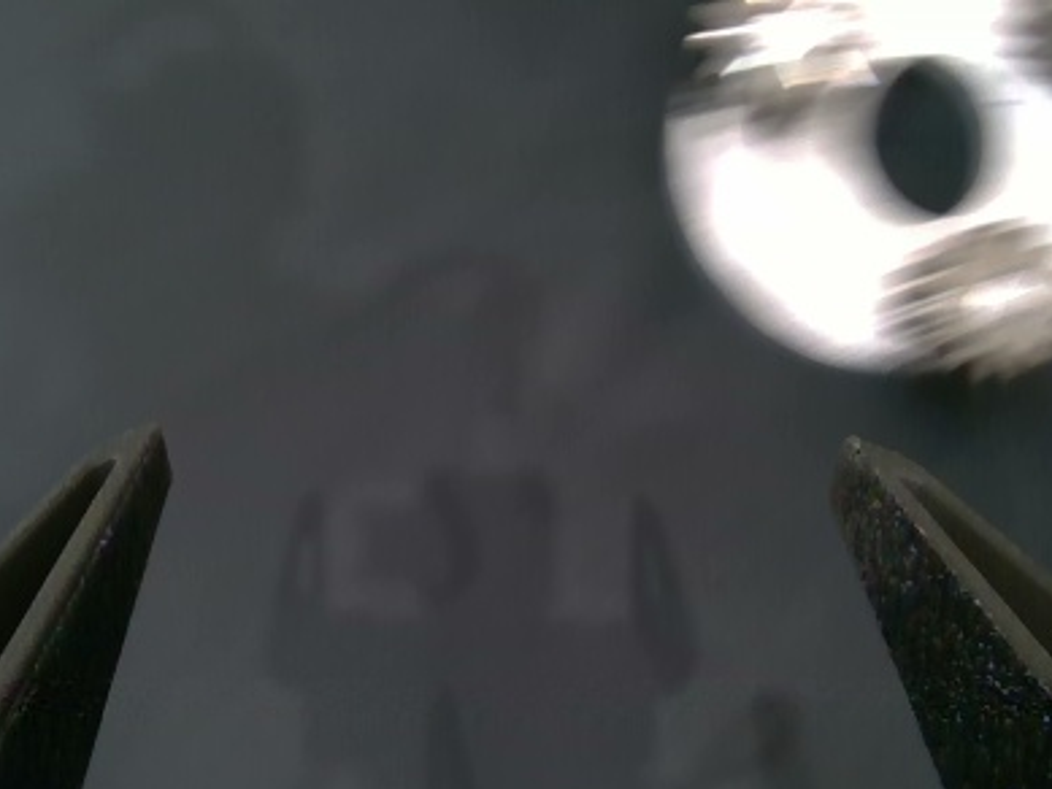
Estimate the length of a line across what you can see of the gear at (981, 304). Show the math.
True size ≈ 4.8 cm
Edges: (953, 236), (1012, 378)
Apparent size = sqrt((1012 - 953)^2 + (378 - 236)^2) = 154 px
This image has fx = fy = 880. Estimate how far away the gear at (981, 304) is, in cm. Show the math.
Depth = focal length * true size / apparent size = 880 * 4.8 / 154 = 27.4 cm
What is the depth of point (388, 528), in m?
0.27
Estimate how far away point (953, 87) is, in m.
0.27
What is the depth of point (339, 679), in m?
0.27
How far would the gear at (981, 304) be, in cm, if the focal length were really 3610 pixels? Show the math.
Depth = focal length * true size / apparent size = 3610 * 4.8 / 154 = 112.5 cm
